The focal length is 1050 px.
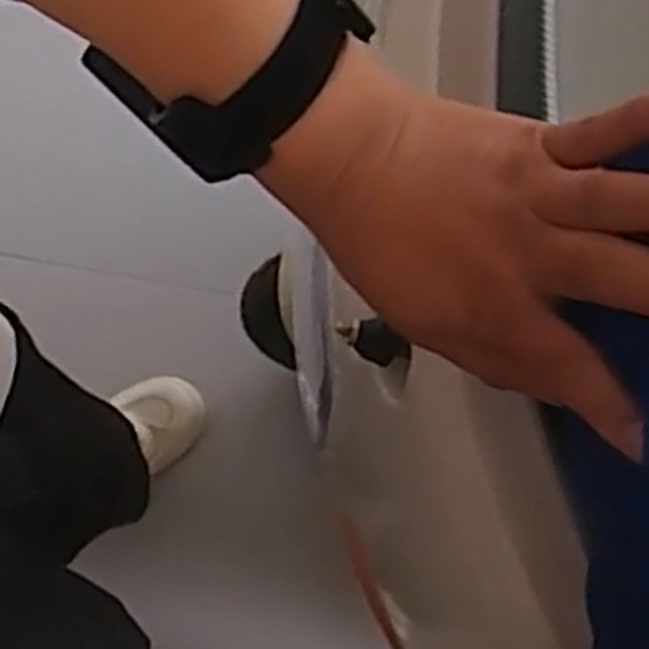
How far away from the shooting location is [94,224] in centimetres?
137.5

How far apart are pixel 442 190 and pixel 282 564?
1165 millimetres

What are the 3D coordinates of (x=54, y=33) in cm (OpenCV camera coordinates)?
(-33.0, -35.4, 129.9)

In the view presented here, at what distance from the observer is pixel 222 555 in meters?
1.456

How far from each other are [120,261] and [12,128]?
0.702ft

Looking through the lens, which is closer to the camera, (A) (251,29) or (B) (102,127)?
(A) (251,29)

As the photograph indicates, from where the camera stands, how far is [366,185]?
1.162ft

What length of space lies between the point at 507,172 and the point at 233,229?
102.2 centimetres

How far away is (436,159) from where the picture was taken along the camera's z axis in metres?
0.360

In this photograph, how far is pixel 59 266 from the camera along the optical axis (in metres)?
1.383

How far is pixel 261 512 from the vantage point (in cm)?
150.2

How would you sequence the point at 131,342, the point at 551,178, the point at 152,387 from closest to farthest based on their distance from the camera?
the point at 551,178 < the point at 152,387 < the point at 131,342

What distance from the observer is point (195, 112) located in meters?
0.396

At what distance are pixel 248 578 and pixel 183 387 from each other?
31.5 centimetres

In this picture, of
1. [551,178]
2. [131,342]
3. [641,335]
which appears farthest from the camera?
[131,342]

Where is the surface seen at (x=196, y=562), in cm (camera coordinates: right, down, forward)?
(-17.8, 33.0, 144.6)

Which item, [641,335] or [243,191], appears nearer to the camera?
[641,335]

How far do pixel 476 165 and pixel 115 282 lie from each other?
1.079 m

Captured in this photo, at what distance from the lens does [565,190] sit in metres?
0.337

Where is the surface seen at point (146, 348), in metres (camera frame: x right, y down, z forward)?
(-0.242, 0.033, 1.429)

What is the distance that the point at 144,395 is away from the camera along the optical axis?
126.6cm

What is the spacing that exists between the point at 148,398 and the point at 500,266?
959mm

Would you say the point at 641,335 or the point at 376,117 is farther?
the point at 376,117
